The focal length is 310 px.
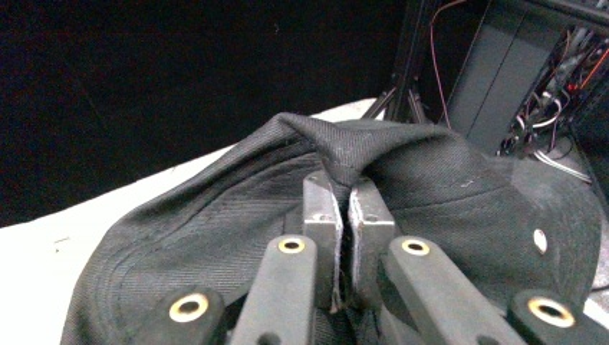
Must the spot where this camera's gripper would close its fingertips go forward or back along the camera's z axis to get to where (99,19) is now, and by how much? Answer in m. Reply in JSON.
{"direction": "forward", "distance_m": 0.676}

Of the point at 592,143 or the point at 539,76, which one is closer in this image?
the point at 539,76

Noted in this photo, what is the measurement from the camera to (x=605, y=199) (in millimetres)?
1132

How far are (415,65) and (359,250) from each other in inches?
51.92

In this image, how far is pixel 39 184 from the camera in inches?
37.98

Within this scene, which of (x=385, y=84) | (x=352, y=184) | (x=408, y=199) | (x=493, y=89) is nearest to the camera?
(x=352, y=184)

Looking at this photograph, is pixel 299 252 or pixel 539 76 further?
pixel 539 76

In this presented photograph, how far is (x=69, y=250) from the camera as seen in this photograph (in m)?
0.427

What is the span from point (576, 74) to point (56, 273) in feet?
5.907

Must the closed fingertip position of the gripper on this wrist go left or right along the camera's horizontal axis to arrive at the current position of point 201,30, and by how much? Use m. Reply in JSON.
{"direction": "left", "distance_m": 0.314}

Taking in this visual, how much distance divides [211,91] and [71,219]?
0.639 metres

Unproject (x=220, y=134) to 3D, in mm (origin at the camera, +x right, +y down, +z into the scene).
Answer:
(-322, -146, 1206)

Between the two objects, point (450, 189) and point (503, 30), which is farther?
point (503, 30)

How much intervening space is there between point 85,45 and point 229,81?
41.2cm

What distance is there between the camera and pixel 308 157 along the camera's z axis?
0.129m

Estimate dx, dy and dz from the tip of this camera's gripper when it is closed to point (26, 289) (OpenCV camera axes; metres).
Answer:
(-0.358, 0.141, 0.278)

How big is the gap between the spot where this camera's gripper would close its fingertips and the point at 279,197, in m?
0.029

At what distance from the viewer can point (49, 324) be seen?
14.32 inches

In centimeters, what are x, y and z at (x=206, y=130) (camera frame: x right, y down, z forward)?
(-36.4, -15.7, 116.0)

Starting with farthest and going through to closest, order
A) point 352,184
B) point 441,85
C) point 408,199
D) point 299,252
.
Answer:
point 441,85, point 408,199, point 352,184, point 299,252

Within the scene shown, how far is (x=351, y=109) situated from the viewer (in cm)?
145.4

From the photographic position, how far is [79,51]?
2.654ft

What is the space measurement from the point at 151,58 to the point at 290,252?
1.009m

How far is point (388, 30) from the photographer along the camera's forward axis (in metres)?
1.262

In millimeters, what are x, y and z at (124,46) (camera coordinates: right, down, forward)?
(-494, -345, 853)

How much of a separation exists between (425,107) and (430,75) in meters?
0.149

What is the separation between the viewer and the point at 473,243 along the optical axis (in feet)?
0.383
